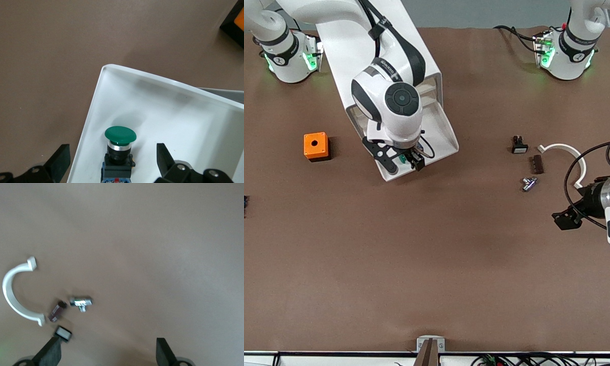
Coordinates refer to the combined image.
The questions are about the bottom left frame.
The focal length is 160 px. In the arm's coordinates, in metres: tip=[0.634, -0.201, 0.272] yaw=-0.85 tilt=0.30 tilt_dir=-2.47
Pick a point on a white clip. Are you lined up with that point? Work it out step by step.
White clip: at (8, 289)
Where the gripper would land: (115, 268)
Gap right in the image: about -0.296 m
Gap up in the image: about -0.052 m
Image right, in the arm's axes = (cos(yaw), sin(yaw)) = (cos(-0.85), sin(-0.85)) = (0.660, -0.751)
Image up, in the arm's axes = (-sin(yaw), cos(yaw)) = (0.751, 0.660)
Move = gap right * image right + gap up * image up = -0.296 * (0.660, -0.751) + (-0.052) * (0.751, 0.660) = (-0.234, 0.188) m
Target = tip + move = (0.634, -0.201) + (-0.234, 0.188) = (0.400, -0.013) m
Distance to move = sqrt((-0.234)^2 + 0.188^2) = 0.300 m
Lined up (within 0.02 m)? 0.300 >= 0.02, so no
